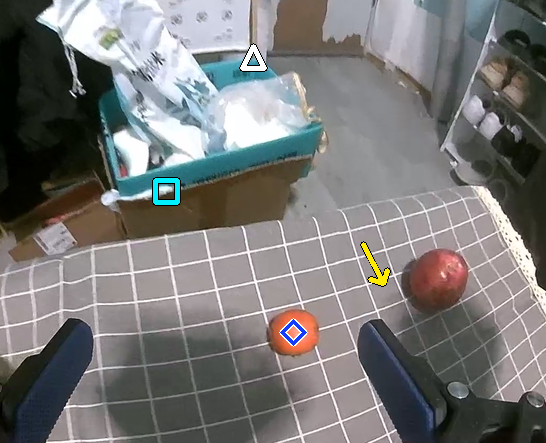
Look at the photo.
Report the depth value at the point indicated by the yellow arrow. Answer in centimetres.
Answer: 35.1cm
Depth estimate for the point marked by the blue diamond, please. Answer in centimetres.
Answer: 26.7cm
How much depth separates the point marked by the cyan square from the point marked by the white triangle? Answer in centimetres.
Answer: 22.4cm
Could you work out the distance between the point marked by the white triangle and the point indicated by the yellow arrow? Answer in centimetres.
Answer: 57.8cm
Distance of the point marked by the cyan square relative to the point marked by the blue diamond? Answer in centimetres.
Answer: 29.0cm
